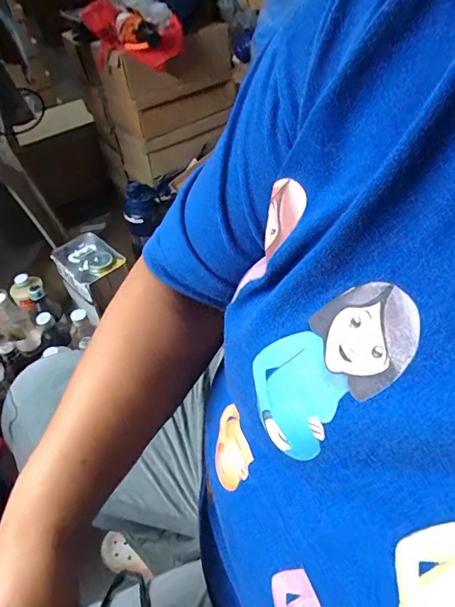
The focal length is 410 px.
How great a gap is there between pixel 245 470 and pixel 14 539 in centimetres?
13.4

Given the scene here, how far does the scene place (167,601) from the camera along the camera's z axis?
339 mm

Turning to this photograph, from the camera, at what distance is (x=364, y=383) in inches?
6.56

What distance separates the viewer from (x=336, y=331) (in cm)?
17.8

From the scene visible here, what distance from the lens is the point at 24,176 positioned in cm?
102.8

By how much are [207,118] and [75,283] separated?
62.0 cm

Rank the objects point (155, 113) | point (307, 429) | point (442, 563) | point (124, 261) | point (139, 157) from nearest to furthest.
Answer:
point (442, 563) < point (307, 429) < point (124, 261) < point (155, 113) < point (139, 157)

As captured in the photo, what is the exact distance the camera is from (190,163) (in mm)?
1168

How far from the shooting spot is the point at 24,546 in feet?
0.738

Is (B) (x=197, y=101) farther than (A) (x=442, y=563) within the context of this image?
Yes

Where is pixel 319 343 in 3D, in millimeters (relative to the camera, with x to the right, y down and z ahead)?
(41, 18, 181)

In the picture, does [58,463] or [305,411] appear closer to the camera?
[305,411]

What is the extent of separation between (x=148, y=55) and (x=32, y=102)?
26.46 inches

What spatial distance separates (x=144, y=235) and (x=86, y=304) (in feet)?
0.830

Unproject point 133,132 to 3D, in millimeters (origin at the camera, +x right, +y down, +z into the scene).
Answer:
(-255, -465, 1106)

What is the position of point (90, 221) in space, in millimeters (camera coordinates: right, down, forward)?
(-465, -280, 1385)

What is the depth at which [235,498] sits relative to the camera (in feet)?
0.798

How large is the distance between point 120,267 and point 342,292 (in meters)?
0.757

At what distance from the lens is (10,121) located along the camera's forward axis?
97.8 cm

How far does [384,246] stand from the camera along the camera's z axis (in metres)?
0.169

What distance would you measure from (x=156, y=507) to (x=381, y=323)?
359 millimetres

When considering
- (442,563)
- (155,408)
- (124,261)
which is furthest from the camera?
(124,261)
